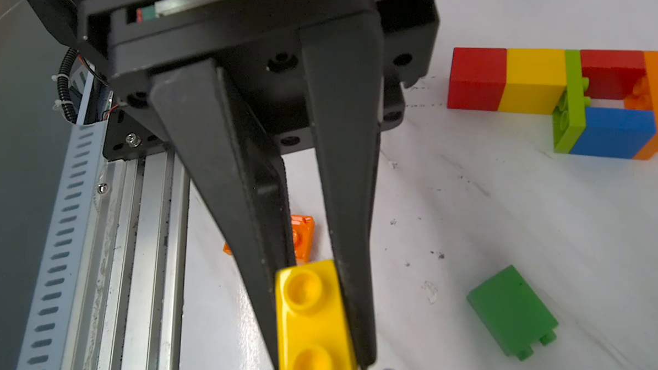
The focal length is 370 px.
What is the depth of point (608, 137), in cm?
24.0
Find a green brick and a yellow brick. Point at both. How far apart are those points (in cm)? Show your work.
Green brick: at (515, 315), depth ≈ 21.4 cm
Yellow brick: at (537, 76), depth ≈ 25.9 cm
Gap in the image plane ≈ 14.7 cm
Depth gap = 25.9 - 21.4 = 4.5 cm
Total distance = √(gap in the image plane² + depth gap²) = √(14.7² + 4.5²) = 15.4 cm
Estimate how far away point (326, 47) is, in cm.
9.1
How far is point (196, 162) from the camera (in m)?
0.091
